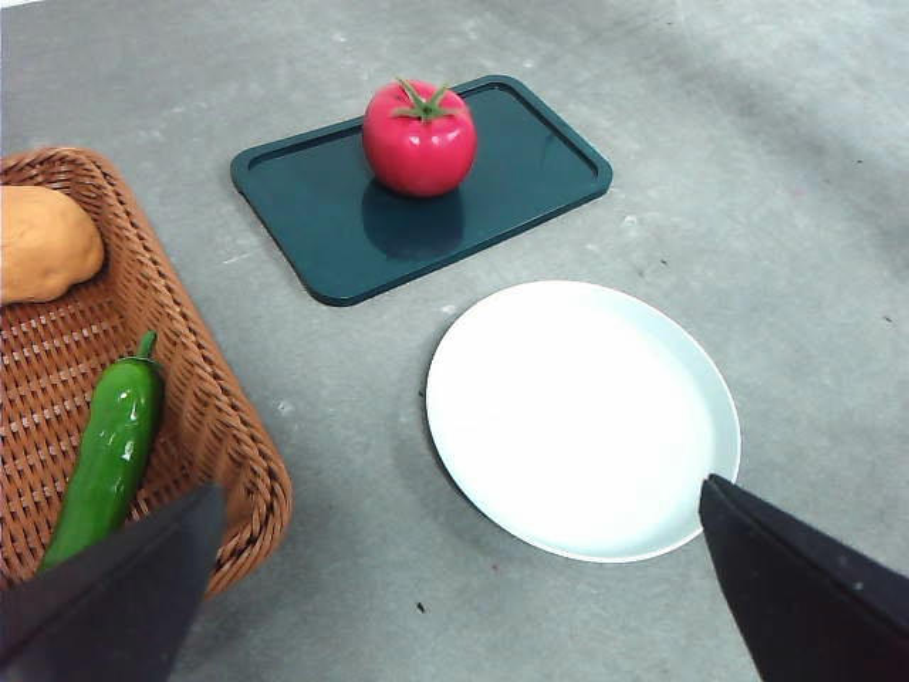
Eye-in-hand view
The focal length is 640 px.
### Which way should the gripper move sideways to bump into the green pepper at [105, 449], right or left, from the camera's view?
left

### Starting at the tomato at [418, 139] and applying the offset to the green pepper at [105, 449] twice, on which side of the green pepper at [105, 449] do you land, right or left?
left

